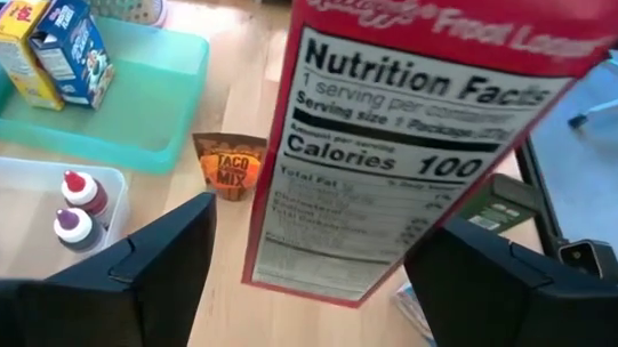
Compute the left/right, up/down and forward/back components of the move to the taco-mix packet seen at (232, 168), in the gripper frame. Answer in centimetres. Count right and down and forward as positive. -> [-5.1, 10.2, 26.6]
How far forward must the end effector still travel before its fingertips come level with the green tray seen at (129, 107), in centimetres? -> 39.1
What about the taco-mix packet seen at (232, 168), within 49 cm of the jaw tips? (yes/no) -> Yes
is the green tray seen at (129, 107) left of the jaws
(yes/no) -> Yes
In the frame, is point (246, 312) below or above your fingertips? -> Below
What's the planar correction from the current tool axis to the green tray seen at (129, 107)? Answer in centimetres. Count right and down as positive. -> [-20.1, 6.8]
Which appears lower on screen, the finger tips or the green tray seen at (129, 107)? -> The finger tips
